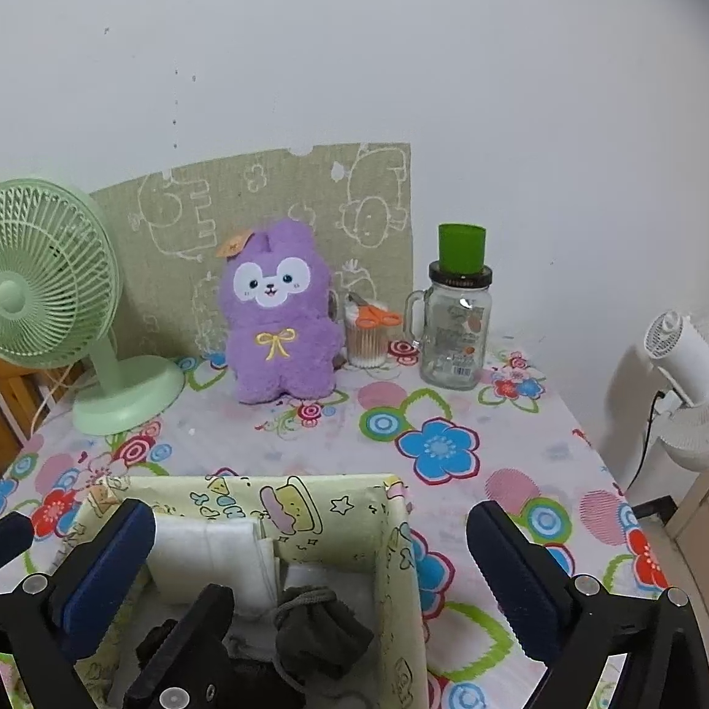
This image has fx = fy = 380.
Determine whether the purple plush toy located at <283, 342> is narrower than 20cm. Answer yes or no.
Yes.
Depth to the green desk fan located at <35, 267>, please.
26.8cm.
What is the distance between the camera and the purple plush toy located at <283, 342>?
41.6cm.
